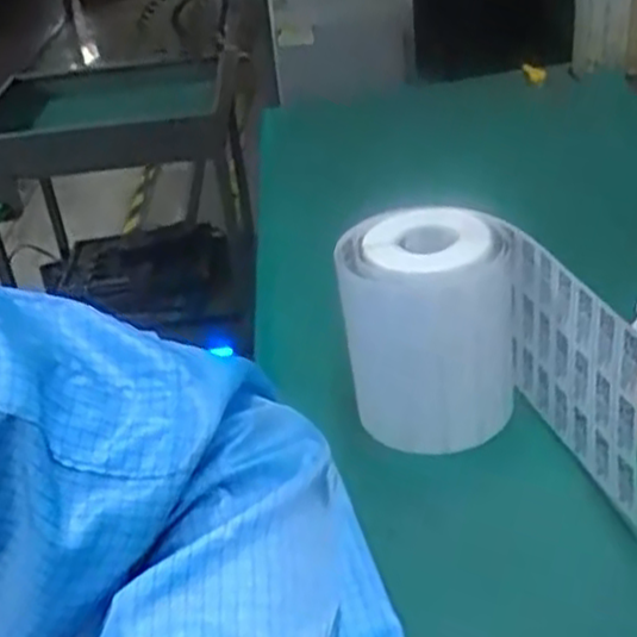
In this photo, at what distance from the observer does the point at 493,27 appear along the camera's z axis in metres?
1.095

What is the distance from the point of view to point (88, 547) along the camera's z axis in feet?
0.913

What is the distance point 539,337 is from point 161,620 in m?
0.220

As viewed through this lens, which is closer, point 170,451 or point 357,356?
point 170,451

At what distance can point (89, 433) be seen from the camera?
0.948ft

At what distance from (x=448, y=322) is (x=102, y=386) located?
14.9cm

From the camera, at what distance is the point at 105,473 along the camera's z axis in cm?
28.6

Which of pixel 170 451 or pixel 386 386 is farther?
pixel 386 386

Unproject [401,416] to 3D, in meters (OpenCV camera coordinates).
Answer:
(0.040, 0.047, 0.416)

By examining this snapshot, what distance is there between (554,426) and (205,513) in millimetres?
185

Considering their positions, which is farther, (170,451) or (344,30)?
(344,30)

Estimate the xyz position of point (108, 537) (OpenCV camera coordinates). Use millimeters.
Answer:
(-67, 70, 282)

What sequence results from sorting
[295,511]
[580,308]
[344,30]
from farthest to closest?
[344,30], [580,308], [295,511]

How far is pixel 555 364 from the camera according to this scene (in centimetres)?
39.7

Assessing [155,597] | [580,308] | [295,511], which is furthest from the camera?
[580,308]

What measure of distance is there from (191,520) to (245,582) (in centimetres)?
3.4

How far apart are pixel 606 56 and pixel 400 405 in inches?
18.05

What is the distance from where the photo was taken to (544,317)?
0.394 m

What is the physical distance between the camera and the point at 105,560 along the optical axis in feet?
0.930

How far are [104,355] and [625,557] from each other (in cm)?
22.2

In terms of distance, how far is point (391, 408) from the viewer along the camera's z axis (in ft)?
1.370

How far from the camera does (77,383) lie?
0.295 m

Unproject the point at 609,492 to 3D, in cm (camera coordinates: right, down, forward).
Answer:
(12.6, 7.5, 37.3)
